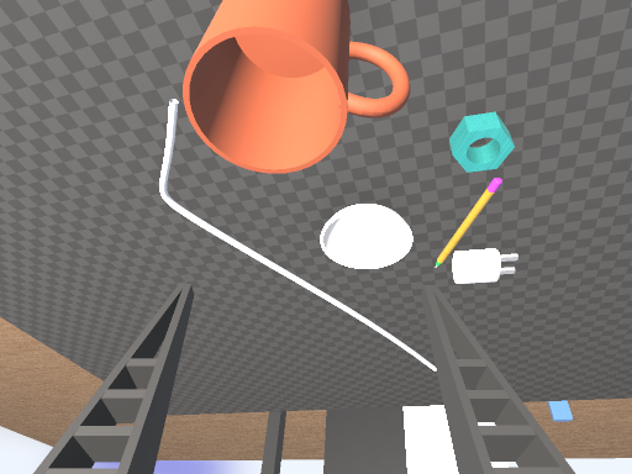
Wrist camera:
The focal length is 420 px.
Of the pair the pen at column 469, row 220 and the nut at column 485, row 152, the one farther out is the pen.
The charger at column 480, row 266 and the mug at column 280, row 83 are 262 mm apart.
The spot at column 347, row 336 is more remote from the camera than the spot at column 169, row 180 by 201 mm.
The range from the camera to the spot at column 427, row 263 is 459 mm.
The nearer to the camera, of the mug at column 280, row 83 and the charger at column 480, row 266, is the mug.
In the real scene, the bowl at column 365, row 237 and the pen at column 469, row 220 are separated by 99 mm, point to point.
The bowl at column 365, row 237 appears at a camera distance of 428 mm.
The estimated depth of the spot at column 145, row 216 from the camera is 432 mm.
